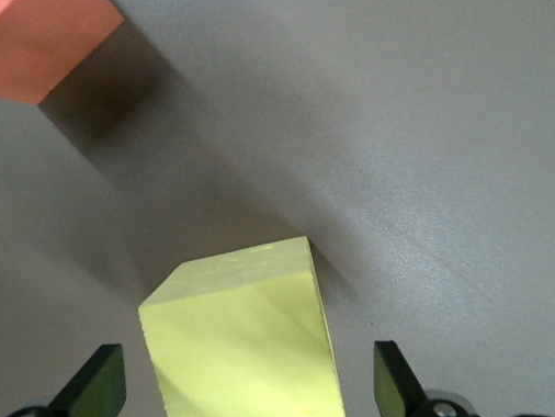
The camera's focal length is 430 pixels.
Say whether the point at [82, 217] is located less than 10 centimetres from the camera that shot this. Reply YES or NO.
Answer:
NO
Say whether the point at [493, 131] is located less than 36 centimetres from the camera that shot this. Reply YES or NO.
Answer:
YES
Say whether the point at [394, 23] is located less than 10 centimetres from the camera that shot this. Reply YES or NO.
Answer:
NO
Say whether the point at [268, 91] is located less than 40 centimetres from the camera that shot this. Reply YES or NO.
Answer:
YES
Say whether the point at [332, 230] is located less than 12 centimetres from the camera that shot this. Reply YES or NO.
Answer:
NO
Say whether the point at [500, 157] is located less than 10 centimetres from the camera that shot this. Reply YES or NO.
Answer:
NO
